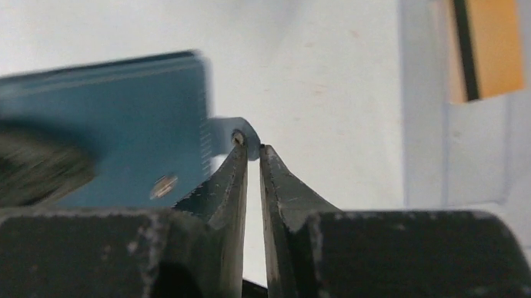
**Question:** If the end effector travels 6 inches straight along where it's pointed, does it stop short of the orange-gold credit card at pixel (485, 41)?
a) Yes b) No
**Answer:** b

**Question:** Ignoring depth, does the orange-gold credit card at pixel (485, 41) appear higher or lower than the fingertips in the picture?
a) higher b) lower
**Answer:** a

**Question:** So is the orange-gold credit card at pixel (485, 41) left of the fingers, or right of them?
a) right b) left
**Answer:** a

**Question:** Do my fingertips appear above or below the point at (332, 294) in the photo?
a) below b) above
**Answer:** b

